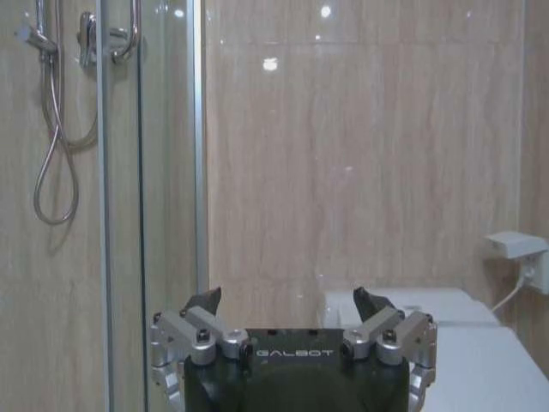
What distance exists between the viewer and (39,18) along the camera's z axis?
890 mm

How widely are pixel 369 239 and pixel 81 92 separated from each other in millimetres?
1034

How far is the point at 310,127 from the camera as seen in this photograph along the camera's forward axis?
0.927 m

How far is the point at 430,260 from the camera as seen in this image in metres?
0.897

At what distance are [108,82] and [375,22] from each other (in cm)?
81.1

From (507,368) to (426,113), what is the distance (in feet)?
1.957

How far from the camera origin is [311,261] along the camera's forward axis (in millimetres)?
907

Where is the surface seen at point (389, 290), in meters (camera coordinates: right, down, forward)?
(0.354, 0.188, 0.859)

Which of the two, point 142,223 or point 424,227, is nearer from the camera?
point 142,223

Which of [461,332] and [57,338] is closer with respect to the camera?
[461,332]

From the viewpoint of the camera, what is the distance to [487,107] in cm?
90.1

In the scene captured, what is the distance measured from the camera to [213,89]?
94.7 cm

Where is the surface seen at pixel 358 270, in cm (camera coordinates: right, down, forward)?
(27.1, 14.9, 90.4)

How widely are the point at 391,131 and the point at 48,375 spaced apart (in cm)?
128.3

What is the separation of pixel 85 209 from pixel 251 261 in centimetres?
57.8

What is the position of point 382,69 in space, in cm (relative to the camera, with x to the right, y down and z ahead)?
(35.7, -34.8, 91.9)

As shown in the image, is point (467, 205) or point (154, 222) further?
point (467, 205)

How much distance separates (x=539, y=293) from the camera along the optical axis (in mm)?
852

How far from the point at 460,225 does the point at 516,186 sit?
0.661ft

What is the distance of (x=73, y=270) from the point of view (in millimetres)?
937

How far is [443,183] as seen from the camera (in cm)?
90.4
